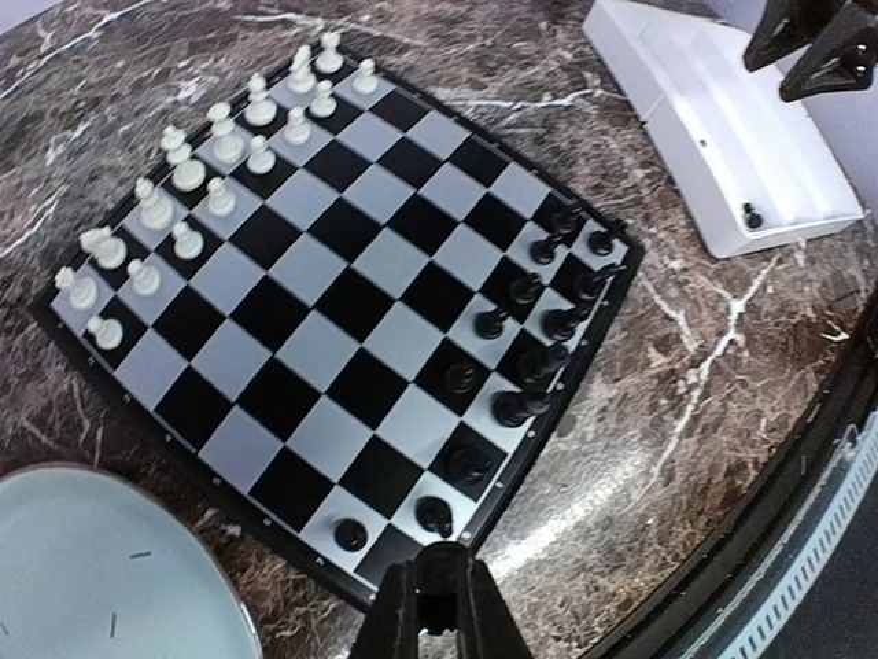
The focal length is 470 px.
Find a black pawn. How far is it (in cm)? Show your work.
Pixel: (431, 511)
Edge pixels: (416, 518), (452, 518)
Apparent size = 452 - 416 = 36 px
Real size ~ 1.7 cm
Depth = focal length * real size / apparent size = 470 * 1.7 / 36 = 22.2 cm
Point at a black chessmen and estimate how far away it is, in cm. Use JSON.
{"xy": [351, 536], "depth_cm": 20.8}
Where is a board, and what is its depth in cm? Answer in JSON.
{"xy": [284, 360], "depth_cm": 22.9}
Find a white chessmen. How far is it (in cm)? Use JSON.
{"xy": [80, 288], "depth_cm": 20.9}
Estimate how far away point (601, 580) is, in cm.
23.9
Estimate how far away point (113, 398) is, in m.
0.206
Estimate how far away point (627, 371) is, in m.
0.282
